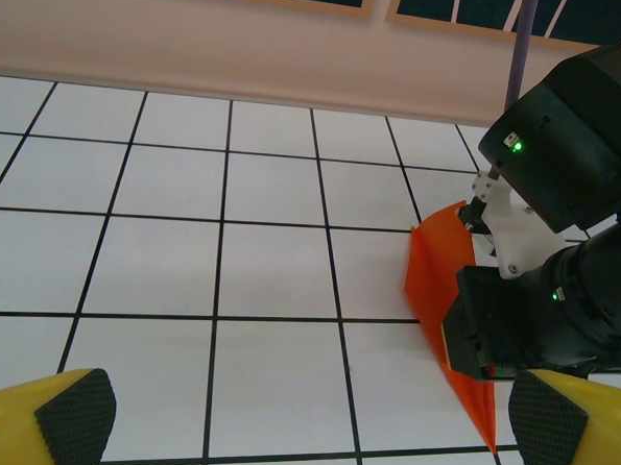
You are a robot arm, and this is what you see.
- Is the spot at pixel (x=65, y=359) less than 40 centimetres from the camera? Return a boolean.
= true
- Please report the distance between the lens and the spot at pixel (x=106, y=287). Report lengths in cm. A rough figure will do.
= 32
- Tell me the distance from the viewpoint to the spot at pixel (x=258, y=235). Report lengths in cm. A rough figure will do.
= 38
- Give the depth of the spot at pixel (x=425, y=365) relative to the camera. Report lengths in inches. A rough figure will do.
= 13
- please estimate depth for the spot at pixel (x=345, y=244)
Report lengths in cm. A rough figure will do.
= 39
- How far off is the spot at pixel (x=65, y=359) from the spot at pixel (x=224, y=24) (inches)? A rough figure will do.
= 15
